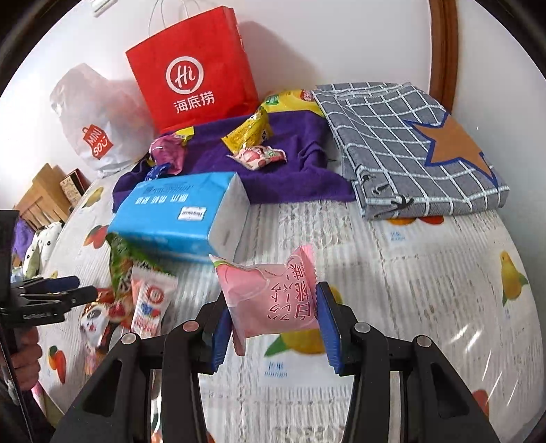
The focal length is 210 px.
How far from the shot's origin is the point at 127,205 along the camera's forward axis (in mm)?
209

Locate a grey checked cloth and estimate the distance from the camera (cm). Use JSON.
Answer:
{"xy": [411, 145], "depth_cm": 25.5}

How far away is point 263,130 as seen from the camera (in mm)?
318

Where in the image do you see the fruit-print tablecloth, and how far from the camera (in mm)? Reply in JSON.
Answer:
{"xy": [429, 273], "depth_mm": 156}

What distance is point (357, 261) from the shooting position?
18.2cm

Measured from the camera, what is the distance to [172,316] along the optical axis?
0.174 metres

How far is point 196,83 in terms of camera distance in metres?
0.328

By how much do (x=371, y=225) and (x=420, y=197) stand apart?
6.2 centimetres

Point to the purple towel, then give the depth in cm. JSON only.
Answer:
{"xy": [290, 176], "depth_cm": 22.4}

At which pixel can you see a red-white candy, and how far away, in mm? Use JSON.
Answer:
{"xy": [257, 157], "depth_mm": 277}

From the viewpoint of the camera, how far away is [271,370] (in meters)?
0.131

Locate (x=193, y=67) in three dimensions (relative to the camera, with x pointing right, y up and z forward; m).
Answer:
(-0.148, 0.290, 0.300)

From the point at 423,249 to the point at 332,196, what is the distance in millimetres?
117

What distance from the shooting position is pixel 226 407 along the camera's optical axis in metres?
0.113

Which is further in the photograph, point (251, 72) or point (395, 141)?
point (251, 72)

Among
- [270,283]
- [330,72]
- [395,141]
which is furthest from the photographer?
[330,72]

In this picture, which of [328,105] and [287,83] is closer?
[328,105]

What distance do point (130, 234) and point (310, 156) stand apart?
0.718 feet

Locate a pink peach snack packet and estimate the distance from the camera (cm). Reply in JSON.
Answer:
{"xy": [269, 298], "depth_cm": 10.1}

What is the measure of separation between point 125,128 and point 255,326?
499 mm

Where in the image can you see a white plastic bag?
[96,121]

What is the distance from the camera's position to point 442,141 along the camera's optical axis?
24.2 cm

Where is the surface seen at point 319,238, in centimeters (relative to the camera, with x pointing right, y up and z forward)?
(4.6, -1.7, 20.6)
